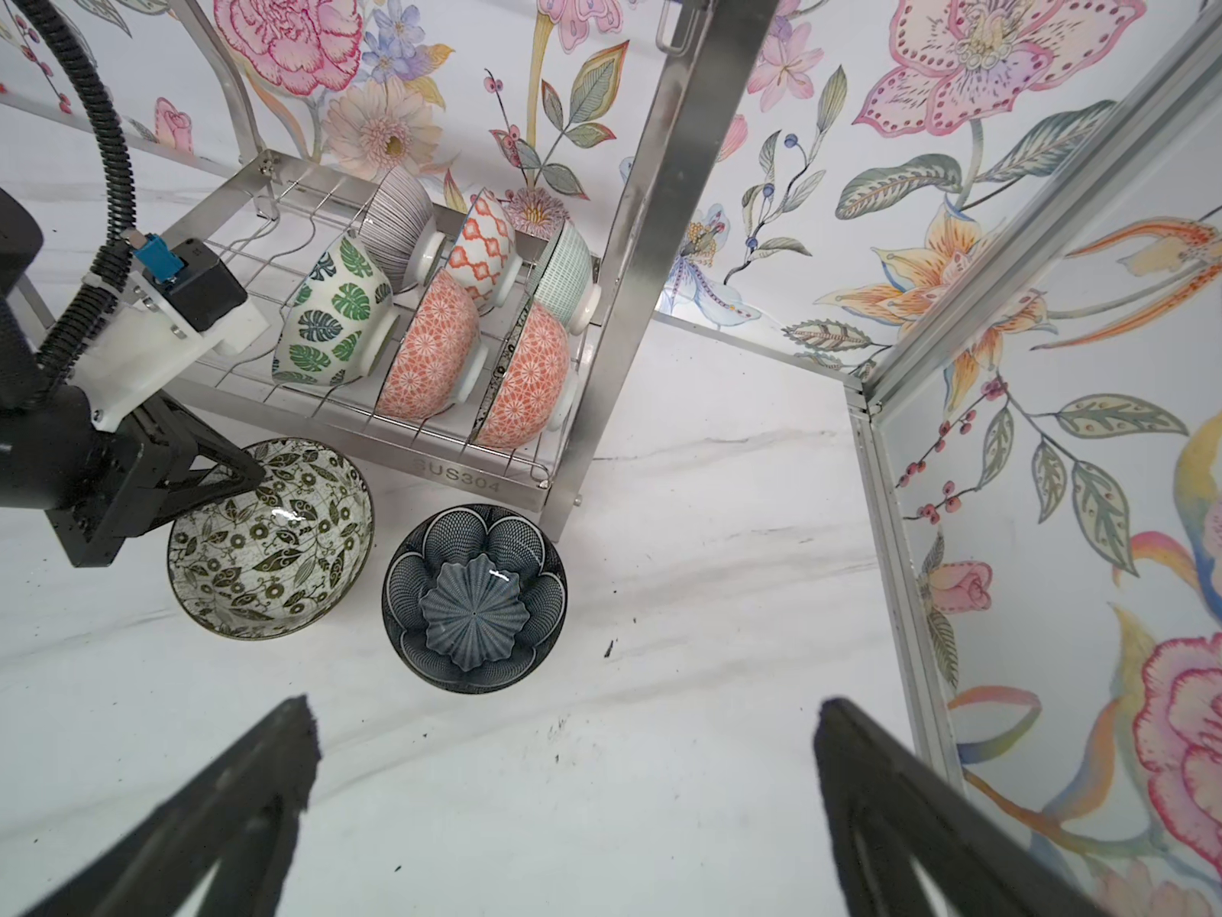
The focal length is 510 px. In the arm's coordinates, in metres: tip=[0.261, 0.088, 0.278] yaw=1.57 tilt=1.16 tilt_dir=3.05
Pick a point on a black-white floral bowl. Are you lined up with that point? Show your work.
Black-white floral bowl: pixel (267, 555)
Where the gripper would land if lowered straight down: (465, 830)
Error right in the picture ≈ -0.147 m
Error up in the picture ≈ 0.139 m
Picture right, in the arm's axes = (cos(yaw), sin(yaw)) = (cos(1.57), sin(1.57)) = (0.001, 1.000)
Picture up, in the arm's axes = (-sin(yaw), cos(yaw)) = (-1.000, 0.001)
Move = error right × picture right + error up × picture up = -0.147 × (0.001, 1.000) + 0.139 × (-1.000, 0.001) = (-0.139, -0.147) m
Target = tip + move = (0.261, 0.088) + (-0.139, -0.147) = (0.122, -0.059) m
Distance to move = √((-0.139)² + (-0.147)²) = 0.202 m
Lined up (within 0.02 m)? 0.202 ≥ 0.02, so no
